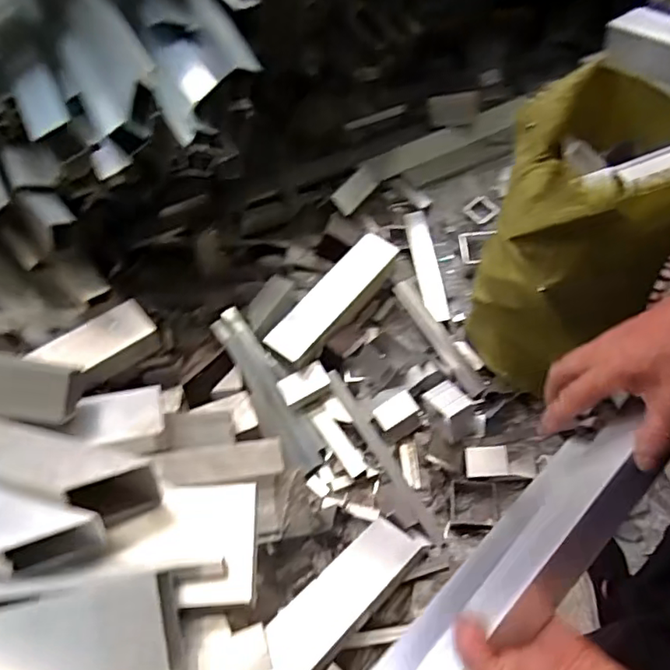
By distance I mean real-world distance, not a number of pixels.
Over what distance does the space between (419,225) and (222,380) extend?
764mm

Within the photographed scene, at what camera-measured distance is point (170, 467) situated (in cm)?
111.6

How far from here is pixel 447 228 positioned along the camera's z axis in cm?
176.9

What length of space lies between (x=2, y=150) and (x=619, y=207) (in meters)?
1.25

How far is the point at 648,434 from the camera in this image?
430 millimetres

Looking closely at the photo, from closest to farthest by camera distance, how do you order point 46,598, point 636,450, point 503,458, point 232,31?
point 636,450, point 46,598, point 232,31, point 503,458

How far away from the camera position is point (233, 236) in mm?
1696

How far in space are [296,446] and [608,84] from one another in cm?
100.1

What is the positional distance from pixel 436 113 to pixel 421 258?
1.955ft

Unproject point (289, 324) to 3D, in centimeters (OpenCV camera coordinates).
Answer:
(-11.3, -2.4, 148.0)

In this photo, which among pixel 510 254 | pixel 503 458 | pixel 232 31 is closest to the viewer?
pixel 510 254

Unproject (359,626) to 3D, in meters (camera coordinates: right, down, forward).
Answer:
(0.051, 0.594, 1.128)

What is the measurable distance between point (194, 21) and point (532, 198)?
2.715 ft

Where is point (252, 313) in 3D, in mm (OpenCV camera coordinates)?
(-223, -54, 1591)

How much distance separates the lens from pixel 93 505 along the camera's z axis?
0.91m

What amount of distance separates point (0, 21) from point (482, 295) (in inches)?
49.07

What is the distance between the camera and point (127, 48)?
1.18m

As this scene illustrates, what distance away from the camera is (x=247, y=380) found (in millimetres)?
1481

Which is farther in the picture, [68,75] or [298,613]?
[68,75]

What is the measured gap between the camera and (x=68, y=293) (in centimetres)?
136.9

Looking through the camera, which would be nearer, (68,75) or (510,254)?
(510,254)

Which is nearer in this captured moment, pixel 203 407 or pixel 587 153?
pixel 587 153

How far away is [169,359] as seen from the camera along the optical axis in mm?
1531
